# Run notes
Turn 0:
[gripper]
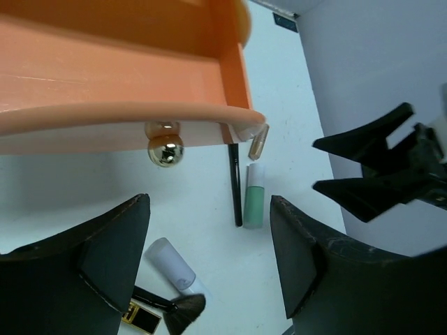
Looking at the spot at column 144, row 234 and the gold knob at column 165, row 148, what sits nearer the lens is the spot at column 144, row 234.
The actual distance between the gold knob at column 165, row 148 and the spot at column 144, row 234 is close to 5 centimetres.
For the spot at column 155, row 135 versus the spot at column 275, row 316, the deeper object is the spot at column 275, row 316.
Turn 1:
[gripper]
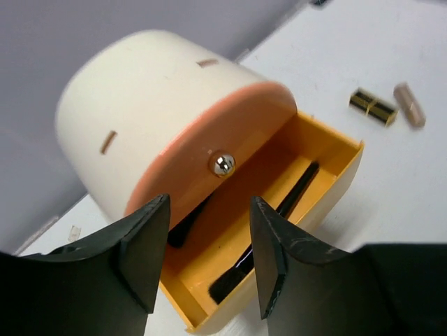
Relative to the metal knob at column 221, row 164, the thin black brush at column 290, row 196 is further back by 7 centimetres.
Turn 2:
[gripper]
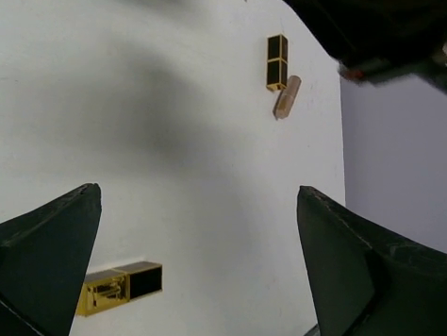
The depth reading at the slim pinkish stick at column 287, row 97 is 54 centimetres.
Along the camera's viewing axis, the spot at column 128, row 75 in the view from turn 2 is 31 centimetres out.
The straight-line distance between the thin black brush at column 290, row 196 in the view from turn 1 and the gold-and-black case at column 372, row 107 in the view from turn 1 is 26 centimetres.
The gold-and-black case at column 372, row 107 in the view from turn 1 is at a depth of 44 centimetres.
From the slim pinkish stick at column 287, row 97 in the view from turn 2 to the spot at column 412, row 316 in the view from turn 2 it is 49 centimetres.
